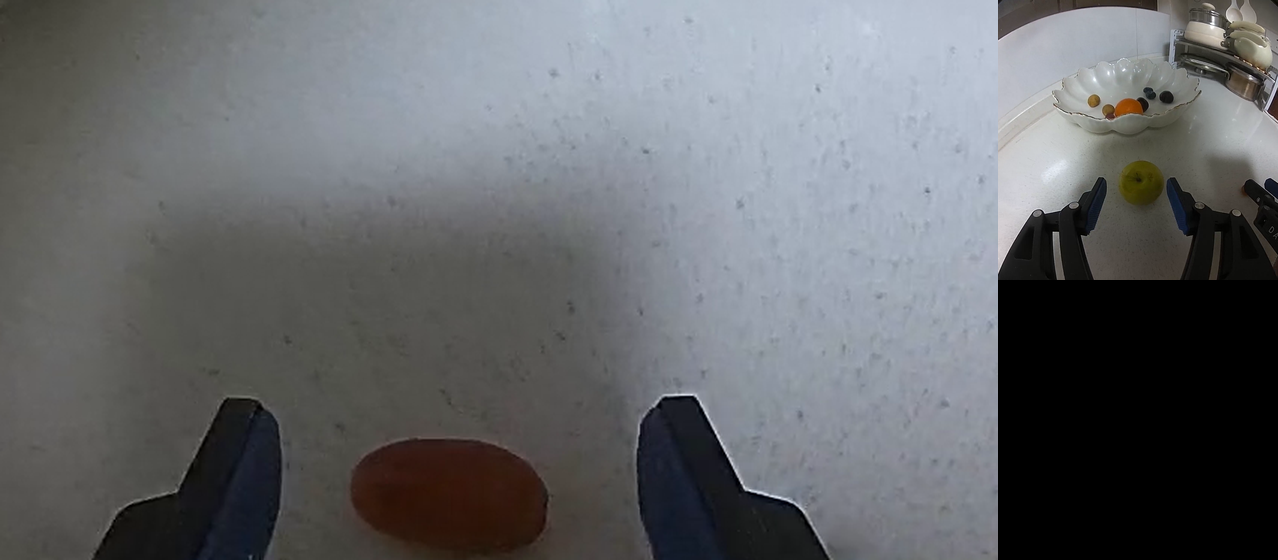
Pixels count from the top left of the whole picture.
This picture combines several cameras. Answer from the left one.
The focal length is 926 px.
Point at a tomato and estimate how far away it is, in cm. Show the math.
Pixel: (449, 494)
Edge pixels: (349, 500), (550, 500)
Span in pixels = 550 - 349 = 201 px
Real span ≈ 3.1 cm
Depth = focal length * real span / span in pixels = 926 * 3.1 / 201 = 14.3 cm
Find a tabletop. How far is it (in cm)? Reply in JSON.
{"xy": [747, 44], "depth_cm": 20.3}
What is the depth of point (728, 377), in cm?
15.2
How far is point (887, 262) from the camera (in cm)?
16.2
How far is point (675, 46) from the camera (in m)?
0.205
